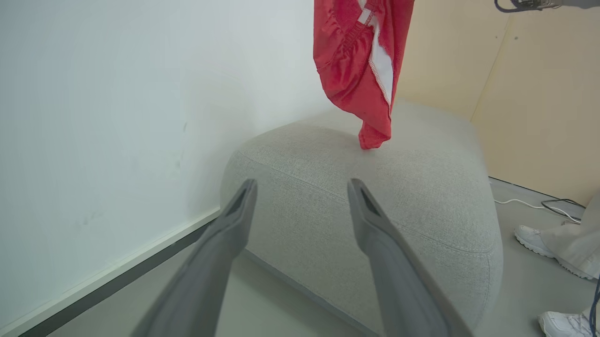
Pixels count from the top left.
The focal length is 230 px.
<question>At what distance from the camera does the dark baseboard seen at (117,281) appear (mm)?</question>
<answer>It's roughly 496 mm from the lens.</answer>
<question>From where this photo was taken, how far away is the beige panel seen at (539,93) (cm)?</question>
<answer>Looks like 104.4 cm.</answer>
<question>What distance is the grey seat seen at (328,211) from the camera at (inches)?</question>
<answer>The depth is 15.4 in.</answer>
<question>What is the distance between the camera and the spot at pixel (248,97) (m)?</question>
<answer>That's 0.642 m.</answer>
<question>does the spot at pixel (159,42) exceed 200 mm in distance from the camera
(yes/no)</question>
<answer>yes</answer>
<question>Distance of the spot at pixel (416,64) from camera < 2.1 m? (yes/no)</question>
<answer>yes</answer>
